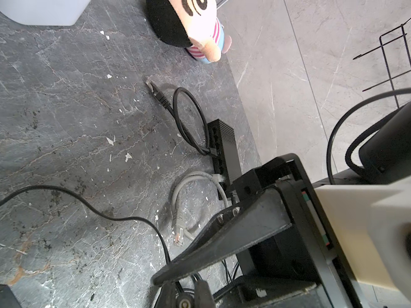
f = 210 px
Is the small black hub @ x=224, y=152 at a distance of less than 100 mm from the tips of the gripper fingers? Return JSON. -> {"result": false}
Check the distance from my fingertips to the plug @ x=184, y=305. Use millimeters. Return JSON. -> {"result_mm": 14}
